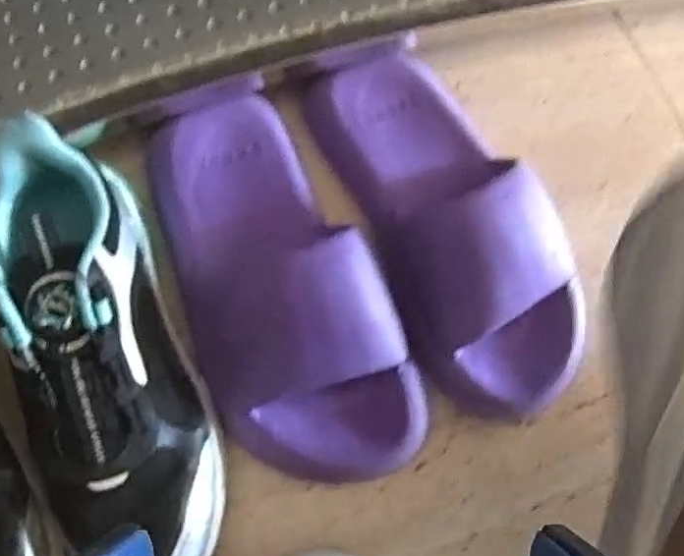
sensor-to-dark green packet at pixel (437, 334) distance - not in frame
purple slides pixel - (355, 264)
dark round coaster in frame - no
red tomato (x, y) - not found
